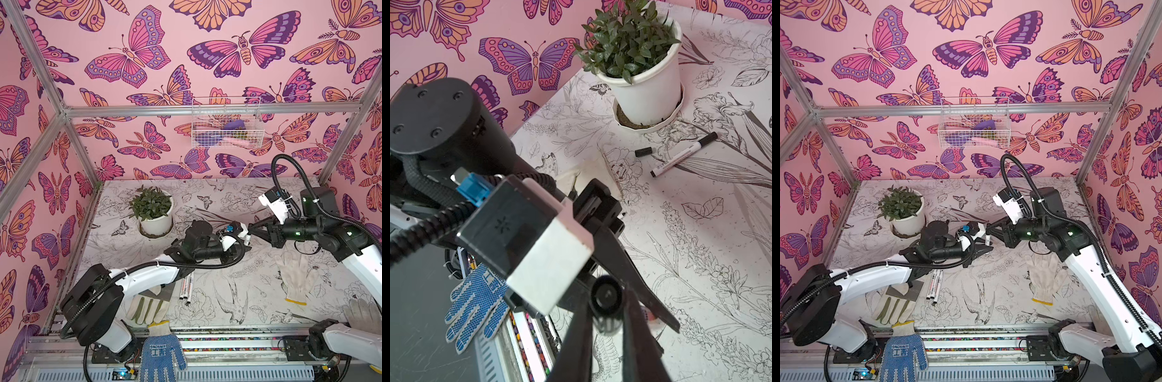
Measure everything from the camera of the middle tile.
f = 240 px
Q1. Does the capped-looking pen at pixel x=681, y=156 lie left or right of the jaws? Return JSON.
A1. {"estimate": "right"}

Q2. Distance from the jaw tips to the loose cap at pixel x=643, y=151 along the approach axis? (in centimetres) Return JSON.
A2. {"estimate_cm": 38.7}

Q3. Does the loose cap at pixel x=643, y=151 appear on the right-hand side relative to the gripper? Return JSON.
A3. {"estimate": true}

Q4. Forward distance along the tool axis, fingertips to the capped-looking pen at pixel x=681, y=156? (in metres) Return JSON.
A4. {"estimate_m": 0.345}

